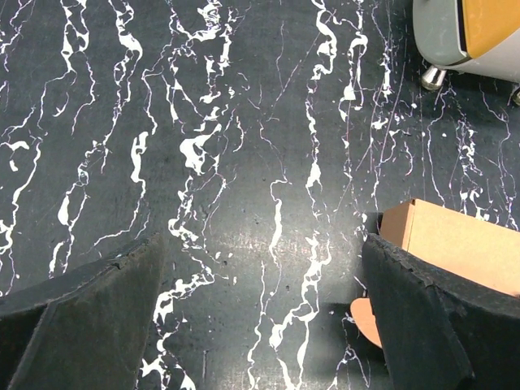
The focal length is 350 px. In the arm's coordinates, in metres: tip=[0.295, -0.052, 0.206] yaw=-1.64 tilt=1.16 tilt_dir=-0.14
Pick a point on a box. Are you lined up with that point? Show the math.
Box: at (519, 264)
Going straight down, the gripper lands at: (230, 272)
Offset right in the image ~ 0.268 m
Offset up in the image ~ 0.008 m
Image right, in the arm's axes = (cos(yaw), sin(yaw)) = (cos(-1.64), sin(-1.64)) = (-0.069, -0.998)
Image up, in the arm's axes = (-sin(yaw), cos(yaw)) = (0.998, -0.069)
Move = offset right * image right + offset up * image up = 0.268 * (-0.069, -0.998) + 0.008 * (0.998, -0.069) = (-0.011, -0.268) m
Goal = tip + move = (0.295, -0.052) + (-0.011, -0.268) = (0.284, -0.320) m
Length of the move = sqrt((-0.011)**2 + (-0.268)**2) = 0.268 m
Lined up (within 0.02 m)? 0.268 >= 0.02, so no
